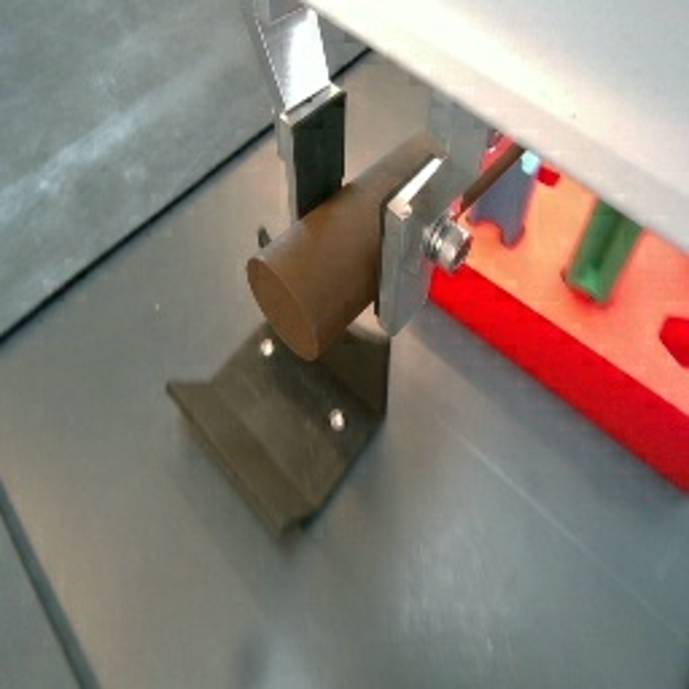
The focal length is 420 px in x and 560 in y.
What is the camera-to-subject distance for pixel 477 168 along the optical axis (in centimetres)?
10.2

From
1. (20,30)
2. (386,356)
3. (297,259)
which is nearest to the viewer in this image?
(297,259)

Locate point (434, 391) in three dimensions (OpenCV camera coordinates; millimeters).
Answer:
(76, 27, 326)

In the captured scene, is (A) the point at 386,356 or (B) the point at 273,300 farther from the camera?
(A) the point at 386,356

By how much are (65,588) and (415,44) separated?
32.1cm

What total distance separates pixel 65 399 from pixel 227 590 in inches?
7.40

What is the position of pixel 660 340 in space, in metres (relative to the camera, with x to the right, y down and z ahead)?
(0.231, -0.002, 0.297)

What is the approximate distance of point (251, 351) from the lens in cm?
34.4

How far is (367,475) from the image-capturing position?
11.73 inches

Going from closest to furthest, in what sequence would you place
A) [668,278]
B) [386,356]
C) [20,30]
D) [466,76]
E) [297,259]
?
1. [466,76]
2. [297,259]
3. [386,356]
4. [668,278]
5. [20,30]

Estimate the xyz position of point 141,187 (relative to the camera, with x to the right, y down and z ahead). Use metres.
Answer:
(-0.199, -0.120, 0.424)

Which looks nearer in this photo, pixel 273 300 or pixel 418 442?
pixel 273 300

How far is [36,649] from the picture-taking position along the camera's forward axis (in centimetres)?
24.3

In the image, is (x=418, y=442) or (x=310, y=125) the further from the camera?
(x=418, y=442)

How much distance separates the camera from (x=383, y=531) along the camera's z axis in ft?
0.916

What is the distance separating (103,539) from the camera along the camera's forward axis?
0.287 m

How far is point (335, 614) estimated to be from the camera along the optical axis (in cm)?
25.8

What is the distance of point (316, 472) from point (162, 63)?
36.7 cm

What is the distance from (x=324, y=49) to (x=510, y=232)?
1.121 ft

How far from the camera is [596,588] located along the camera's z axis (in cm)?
25.6

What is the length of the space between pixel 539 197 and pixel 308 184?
0.281 m

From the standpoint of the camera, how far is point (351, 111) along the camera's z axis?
0.507 metres

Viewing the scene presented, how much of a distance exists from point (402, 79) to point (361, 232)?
474mm
